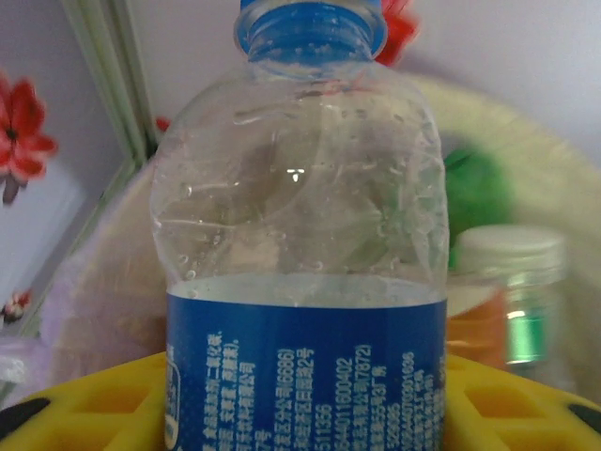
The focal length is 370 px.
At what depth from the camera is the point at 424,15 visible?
246 mm

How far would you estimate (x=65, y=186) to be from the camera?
0.374m

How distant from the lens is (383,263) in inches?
2.50

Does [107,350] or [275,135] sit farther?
[107,350]

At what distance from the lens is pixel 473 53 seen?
25.8cm

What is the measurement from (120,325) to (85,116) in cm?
30.9

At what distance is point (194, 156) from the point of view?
7.9 cm

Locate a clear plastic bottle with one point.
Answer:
[300,207]

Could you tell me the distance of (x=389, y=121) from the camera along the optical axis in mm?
77

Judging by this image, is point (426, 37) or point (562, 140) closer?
point (426, 37)

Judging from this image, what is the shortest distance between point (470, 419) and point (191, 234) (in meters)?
0.058

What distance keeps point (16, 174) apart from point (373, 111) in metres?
0.338

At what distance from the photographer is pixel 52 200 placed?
0.363 metres

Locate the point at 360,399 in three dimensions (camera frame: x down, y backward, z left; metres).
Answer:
(0.026, -0.055, -0.009)

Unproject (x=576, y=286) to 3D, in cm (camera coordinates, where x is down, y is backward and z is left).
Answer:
(3.1, -18.7, -14.1)

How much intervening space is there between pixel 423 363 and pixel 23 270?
41.9 centimetres

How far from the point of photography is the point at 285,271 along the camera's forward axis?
0.201 ft
